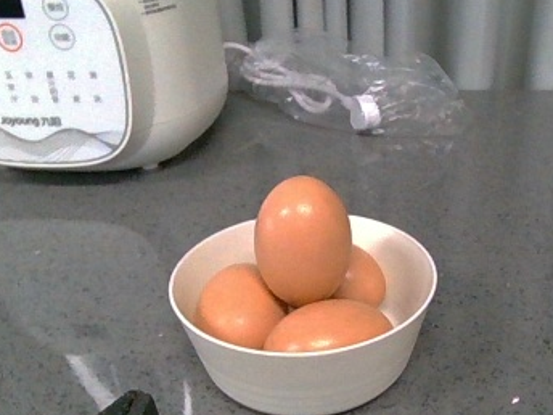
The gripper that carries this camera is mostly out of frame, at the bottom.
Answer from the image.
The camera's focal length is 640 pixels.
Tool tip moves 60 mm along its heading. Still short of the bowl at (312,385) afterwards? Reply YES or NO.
YES

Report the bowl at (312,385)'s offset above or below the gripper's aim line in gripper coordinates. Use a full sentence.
The TCP, moving up or down in the tool frame to center on the bowl at (312,385), needs to go 98 mm down.

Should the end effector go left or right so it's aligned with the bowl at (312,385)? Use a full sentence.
Relative to the gripper, the bowl at (312,385) is on the left.

